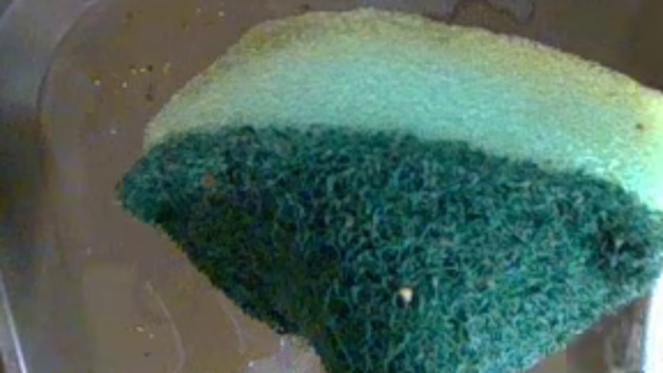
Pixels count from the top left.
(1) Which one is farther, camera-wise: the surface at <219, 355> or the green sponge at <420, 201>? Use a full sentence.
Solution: In terms of distance to the camera, between the surface at <219, 355> and the green sponge at <420, 201> the larger belongs to the surface at <219, 355>.
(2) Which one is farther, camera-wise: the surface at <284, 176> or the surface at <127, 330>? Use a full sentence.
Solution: In terms of distance to the camera, between the surface at <284, 176> and the surface at <127, 330> the larger belongs to the surface at <127, 330>.
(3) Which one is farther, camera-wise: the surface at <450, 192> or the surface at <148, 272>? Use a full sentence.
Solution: In terms of distance to the camera, between the surface at <450, 192> and the surface at <148, 272> the larger belongs to the surface at <148, 272>.
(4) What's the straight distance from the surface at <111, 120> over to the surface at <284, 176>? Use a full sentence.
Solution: The surface at <111, 120> and the surface at <284, 176> are 10.6 cm apart.
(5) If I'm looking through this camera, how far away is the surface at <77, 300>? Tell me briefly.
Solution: The surface at <77, 300> is at a depth of 18.2 cm.
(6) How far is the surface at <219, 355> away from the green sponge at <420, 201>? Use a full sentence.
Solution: Taking depth into account, the surface at <219, 355> and the green sponge at <420, 201> are 12.7 cm apart.
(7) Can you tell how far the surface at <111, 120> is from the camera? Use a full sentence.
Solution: The range from the camera to the surface at <111, 120> is 17.4 cm.
